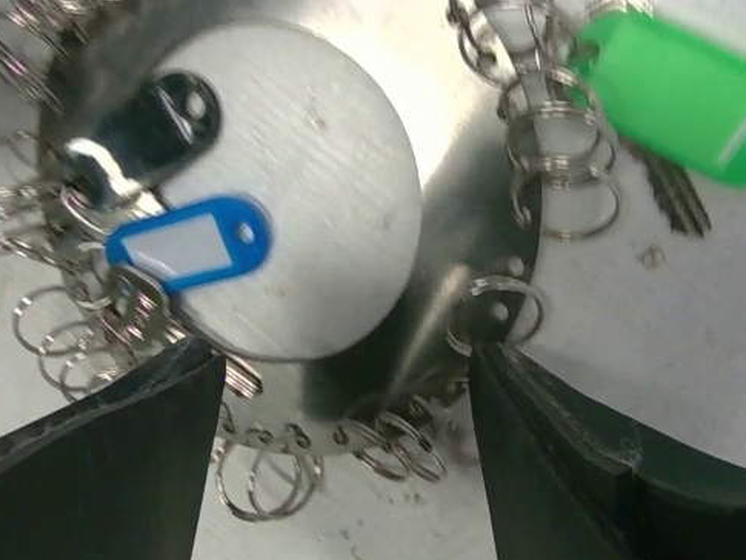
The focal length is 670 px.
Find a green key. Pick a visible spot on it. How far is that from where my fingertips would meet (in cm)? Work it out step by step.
Where the fingertips would meet: at (343, 351), depth ≈ 14.9 cm
Green key: at (699, 105), depth ≈ 12.7 cm
Ahead = object depth − fingertip depth = 12.7 − 14.9 = -2.2 cm
Right of the fingertips ≈ 6.8 cm
Down from the fingertips ≈ -5.0 cm
Distance = √(ahead² + right² + down²) = √((-2.2)² + 6.8² + (-5.0)²) = 8.7 cm
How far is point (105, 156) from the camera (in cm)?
18.3
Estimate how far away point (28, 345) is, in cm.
21.2
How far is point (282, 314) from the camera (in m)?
0.177
